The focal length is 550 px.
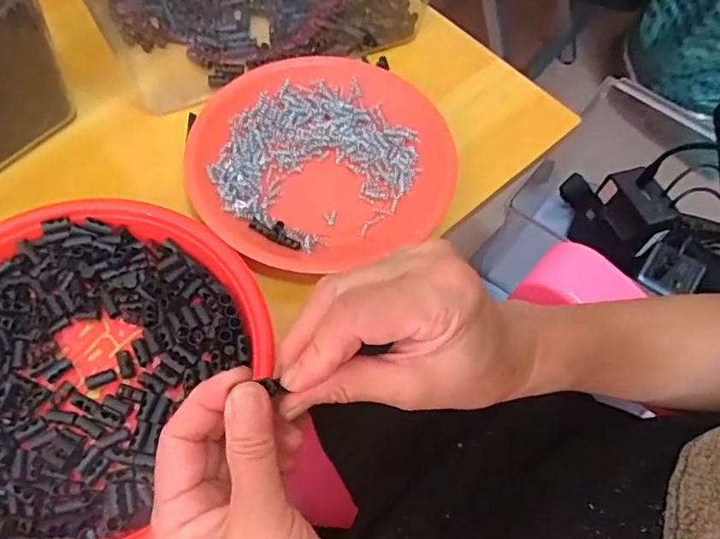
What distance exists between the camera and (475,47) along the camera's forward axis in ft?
1.705

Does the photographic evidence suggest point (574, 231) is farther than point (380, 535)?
Yes

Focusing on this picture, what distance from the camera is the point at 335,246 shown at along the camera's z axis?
0.405 m

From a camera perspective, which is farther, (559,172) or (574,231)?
(559,172)

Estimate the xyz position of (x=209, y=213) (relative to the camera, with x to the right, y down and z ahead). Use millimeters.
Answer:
(-106, -38, 388)

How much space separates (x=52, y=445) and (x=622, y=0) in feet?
4.449

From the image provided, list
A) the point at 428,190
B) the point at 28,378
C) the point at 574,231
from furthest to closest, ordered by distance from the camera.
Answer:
the point at 574,231 > the point at 428,190 > the point at 28,378

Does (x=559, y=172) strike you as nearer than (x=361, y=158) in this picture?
No

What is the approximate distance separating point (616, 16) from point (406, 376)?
1.163 m

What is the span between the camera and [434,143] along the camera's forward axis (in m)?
0.440

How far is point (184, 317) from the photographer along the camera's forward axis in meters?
0.365

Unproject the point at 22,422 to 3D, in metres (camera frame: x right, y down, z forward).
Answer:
(-0.209, 0.094, 0.321)

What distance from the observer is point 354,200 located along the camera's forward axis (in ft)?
1.412

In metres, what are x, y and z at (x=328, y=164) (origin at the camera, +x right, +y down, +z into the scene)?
(-0.026, -0.081, 0.445)

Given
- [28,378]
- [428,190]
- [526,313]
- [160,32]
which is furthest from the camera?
[160,32]

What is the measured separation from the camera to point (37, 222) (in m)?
0.373

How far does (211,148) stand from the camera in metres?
0.425

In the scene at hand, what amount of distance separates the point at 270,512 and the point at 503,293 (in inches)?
18.55

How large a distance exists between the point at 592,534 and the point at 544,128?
34.5 centimetres

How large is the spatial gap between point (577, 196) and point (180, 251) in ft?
1.513

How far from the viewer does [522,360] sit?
0.852 feet

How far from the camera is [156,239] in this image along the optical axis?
395 millimetres

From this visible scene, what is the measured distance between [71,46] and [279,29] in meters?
0.180
